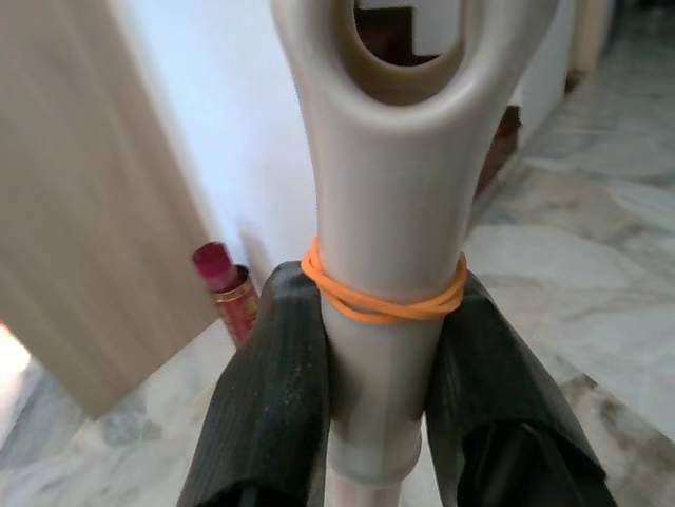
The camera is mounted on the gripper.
pixel (636, 468) compared to pixel (457, 239), nearer - Pixel (457, 239)
pixel (238, 314) compared to pixel (196, 61), nearer - Pixel (196, 61)
pixel (18, 468) compared to pixel (479, 104), nearer - Pixel (479, 104)
